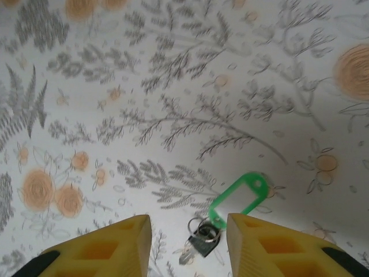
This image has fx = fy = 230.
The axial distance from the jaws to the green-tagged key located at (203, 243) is 5 centimeters.
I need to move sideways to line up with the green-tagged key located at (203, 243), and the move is 1 centimeter right.
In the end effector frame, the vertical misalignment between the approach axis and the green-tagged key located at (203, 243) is 7 centimeters down.
